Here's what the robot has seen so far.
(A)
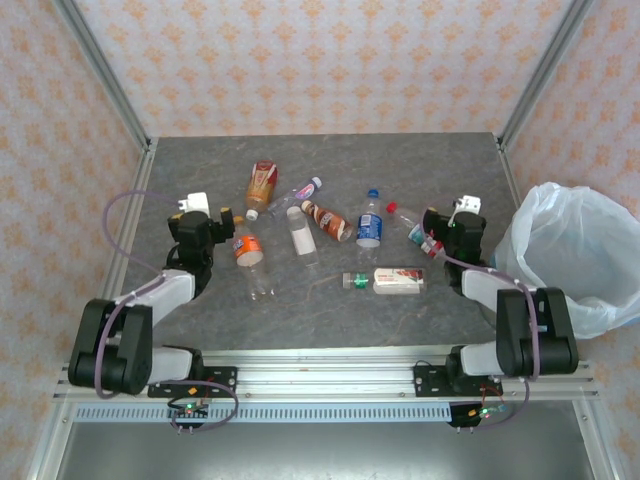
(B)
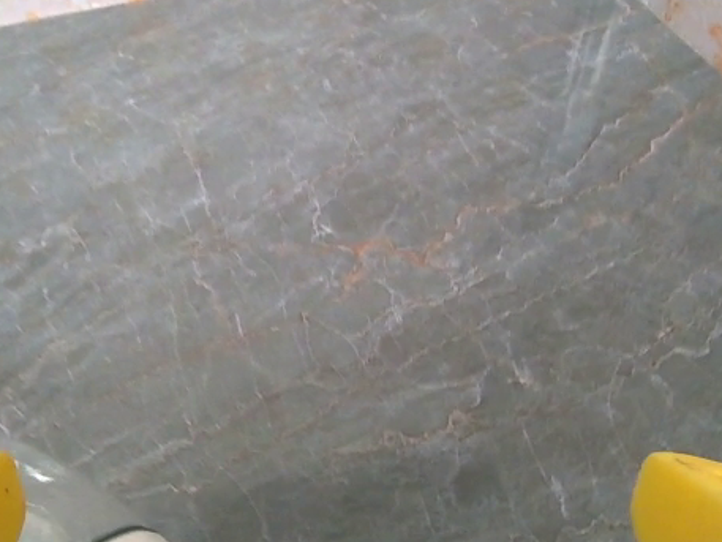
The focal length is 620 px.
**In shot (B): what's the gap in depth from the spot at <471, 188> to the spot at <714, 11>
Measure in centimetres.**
12.2 cm

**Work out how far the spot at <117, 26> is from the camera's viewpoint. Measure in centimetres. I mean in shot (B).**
38.7 cm

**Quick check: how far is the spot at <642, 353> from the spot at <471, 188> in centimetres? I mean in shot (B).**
9.9 cm

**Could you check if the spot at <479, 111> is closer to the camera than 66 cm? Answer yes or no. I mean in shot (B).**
Yes

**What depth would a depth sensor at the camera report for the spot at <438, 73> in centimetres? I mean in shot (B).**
33.6 cm

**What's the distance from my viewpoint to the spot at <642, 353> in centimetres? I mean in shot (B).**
22.5 cm

